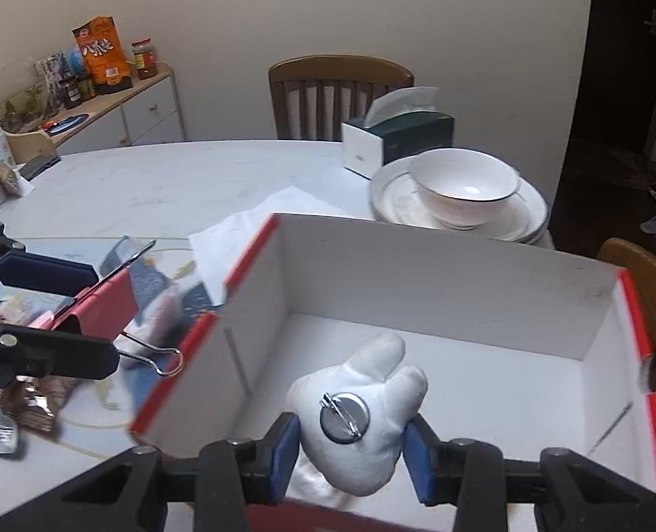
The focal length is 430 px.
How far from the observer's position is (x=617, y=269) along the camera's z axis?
0.893 feet

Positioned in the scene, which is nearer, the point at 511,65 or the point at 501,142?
the point at 511,65

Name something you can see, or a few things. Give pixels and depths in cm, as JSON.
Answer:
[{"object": "round metal pin-back badge", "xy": [342, 417], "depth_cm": 13.1}, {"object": "white marble-patterned counter", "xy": [158, 173], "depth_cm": 69.0}]

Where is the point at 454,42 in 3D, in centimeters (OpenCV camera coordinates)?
(35.0, -65.8, 111.1)

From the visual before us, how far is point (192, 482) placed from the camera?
8.0 centimetres

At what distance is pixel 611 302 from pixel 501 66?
1.07 m

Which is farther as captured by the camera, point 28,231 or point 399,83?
point 399,83

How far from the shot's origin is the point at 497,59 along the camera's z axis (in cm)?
110.8

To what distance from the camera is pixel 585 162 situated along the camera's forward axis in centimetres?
231.3

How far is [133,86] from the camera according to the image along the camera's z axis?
47.10 inches

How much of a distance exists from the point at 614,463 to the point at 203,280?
0.41 meters

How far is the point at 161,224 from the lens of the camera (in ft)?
1.83

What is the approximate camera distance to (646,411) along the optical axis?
188 millimetres

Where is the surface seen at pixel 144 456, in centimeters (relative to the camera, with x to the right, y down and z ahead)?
(-4.0, 3.9, 8.1)

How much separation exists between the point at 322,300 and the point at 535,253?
0.18 m

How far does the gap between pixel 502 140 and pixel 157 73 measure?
113.9cm

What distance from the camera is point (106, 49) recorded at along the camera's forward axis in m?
1.09

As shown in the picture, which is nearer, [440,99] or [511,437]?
[511,437]
